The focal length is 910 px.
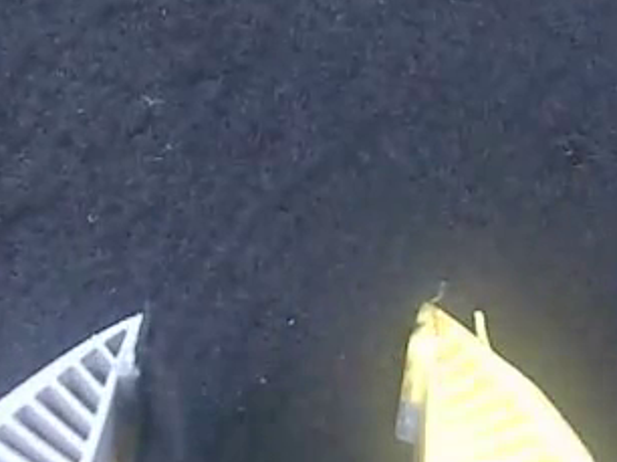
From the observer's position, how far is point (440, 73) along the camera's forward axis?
0.222 m

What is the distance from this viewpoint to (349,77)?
21.5cm

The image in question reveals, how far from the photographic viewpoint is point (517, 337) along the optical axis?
0.197m

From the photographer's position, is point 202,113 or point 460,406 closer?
point 460,406

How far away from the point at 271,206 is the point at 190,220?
0.018 metres

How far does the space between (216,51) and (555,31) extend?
89mm

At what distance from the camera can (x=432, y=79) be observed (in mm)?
221

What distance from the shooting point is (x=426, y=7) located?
9.06 inches

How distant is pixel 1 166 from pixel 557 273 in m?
0.123

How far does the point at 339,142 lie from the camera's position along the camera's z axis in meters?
0.207

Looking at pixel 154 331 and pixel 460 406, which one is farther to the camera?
pixel 154 331

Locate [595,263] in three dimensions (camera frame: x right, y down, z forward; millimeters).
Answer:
(65, 7, 210)

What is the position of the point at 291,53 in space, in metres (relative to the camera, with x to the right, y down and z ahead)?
(-0.004, -0.042, 0.215)

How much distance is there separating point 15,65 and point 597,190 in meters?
0.137

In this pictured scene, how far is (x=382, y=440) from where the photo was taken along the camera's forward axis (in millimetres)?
180

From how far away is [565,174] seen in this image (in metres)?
0.218

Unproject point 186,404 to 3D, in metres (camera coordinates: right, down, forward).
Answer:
(-0.023, 0.033, 0.174)

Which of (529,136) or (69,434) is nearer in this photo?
(69,434)

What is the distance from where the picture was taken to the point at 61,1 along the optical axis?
0.675 feet

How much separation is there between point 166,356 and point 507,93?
0.351 feet

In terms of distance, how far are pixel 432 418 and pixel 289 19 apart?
5.08 inches
